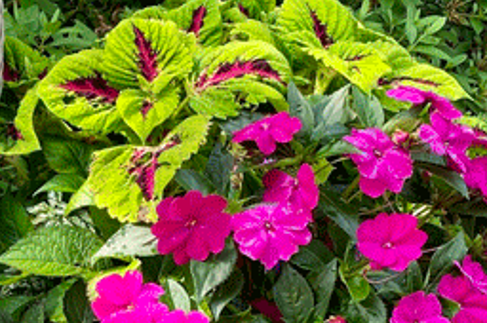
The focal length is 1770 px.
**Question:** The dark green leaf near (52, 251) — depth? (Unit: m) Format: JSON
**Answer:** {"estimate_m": 2.06}

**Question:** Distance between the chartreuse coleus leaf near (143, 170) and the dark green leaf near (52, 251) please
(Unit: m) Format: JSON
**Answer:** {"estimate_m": 0.16}

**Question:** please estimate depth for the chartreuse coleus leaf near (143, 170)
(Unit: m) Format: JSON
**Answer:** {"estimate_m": 1.97}

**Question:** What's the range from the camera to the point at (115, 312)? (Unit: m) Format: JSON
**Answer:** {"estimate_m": 1.92}

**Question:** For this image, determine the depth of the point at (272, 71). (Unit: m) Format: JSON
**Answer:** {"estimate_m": 2.01}

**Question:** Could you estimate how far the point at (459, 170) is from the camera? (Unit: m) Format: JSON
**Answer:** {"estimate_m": 1.97}

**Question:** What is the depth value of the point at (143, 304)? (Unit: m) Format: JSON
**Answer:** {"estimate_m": 1.90}

